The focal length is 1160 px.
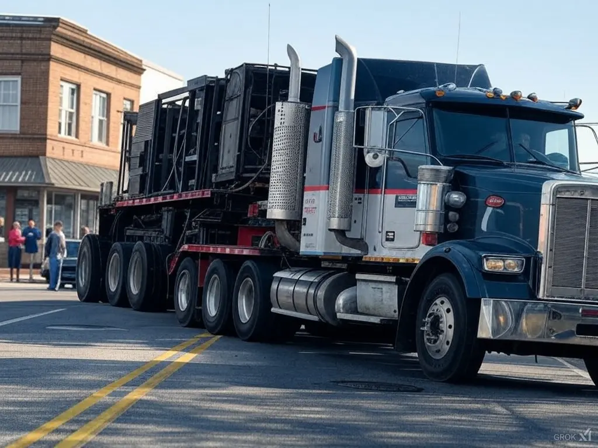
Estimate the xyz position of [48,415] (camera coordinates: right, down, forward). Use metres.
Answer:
(-1.74, 1.34, 8.11)

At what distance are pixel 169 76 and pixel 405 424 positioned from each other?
44.1 meters

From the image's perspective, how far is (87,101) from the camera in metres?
42.5

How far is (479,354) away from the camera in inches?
424

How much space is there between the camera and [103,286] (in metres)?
24.2

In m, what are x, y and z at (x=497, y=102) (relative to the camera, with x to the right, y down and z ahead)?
(2.10, -1.29, 12.29)

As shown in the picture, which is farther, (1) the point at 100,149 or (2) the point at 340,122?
(1) the point at 100,149

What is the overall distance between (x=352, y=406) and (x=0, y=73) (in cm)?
3356

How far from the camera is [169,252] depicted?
20516 millimetres

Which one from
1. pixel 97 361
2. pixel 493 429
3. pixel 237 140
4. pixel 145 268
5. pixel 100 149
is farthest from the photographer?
pixel 100 149

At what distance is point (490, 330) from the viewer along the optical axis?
10.5 metres

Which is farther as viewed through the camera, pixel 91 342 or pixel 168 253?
pixel 168 253

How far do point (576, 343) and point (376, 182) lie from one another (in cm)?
338

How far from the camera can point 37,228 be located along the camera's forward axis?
1400 inches

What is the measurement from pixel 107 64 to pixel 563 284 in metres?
35.0

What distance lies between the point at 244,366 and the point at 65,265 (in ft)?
71.7

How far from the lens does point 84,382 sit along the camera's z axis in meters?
9.91

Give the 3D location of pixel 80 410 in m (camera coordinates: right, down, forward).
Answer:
(-1.57, 1.34, 8.37)

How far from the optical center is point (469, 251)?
10.8 m

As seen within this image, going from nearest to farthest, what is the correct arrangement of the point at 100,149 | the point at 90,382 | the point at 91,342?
1. the point at 90,382
2. the point at 91,342
3. the point at 100,149

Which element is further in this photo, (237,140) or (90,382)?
(237,140)

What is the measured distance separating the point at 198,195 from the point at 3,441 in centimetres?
1065

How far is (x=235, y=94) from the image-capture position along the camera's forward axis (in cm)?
1708
